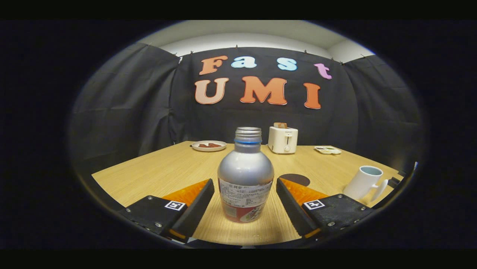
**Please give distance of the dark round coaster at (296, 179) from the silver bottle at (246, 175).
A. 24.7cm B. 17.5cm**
A.

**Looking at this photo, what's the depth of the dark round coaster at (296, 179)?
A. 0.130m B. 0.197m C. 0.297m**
C.

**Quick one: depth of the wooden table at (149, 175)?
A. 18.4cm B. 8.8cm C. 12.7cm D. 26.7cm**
D.

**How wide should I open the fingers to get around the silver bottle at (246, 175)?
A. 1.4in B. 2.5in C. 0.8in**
B.

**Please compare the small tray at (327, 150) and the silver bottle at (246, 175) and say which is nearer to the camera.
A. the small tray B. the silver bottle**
B.

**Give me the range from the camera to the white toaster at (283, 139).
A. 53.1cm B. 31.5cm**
A.

